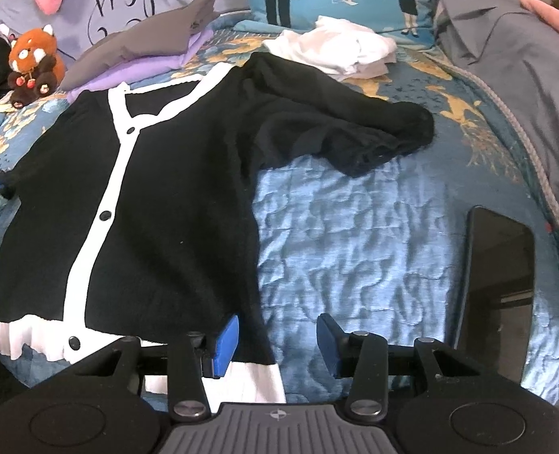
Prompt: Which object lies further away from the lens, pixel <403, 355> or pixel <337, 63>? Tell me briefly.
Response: Pixel <337, 63> lies farther out.

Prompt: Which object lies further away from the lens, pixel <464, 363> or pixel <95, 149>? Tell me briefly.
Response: Pixel <95, 149> lies farther out.

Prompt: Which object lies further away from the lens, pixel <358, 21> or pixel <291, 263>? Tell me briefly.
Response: Pixel <358, 21> lies farther out.

